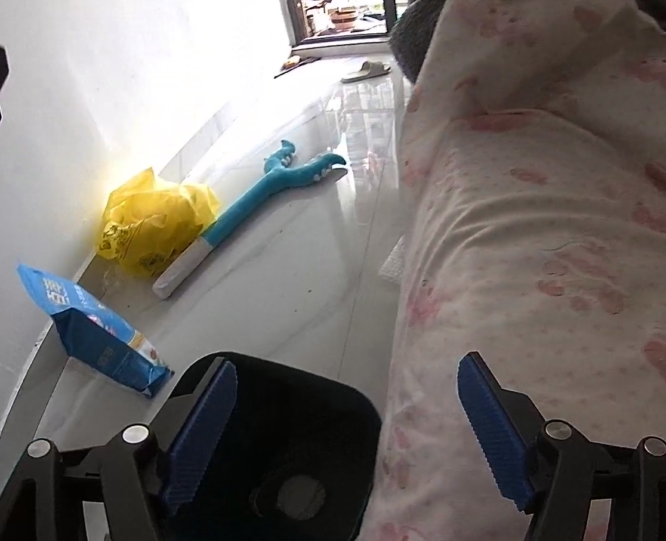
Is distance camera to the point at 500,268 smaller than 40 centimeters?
Yes.
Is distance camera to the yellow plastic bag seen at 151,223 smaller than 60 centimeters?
No.
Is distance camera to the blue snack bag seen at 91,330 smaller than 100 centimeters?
Yes.
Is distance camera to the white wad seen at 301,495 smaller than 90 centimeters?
Yes.
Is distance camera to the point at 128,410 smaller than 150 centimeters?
Yes.
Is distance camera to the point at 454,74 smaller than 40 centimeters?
Yes.
